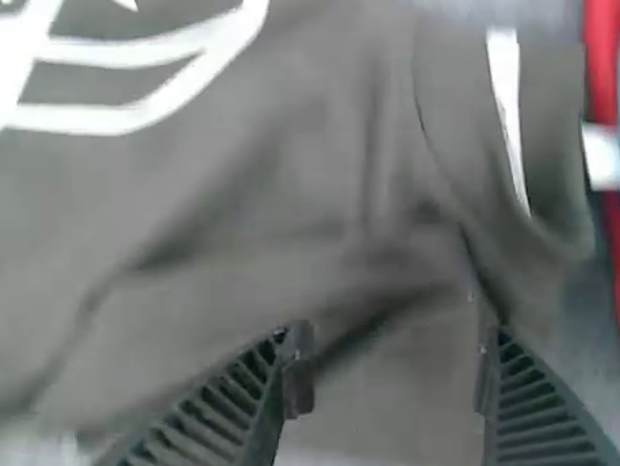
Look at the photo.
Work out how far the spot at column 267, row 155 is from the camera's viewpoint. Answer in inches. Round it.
7 inches
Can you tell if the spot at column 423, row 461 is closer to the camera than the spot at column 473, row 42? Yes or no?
no
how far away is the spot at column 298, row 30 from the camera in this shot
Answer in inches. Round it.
7 inches
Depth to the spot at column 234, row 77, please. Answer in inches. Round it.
7 inches
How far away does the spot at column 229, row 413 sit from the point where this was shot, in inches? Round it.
4 inches
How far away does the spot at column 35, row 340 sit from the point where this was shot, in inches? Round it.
6 inches
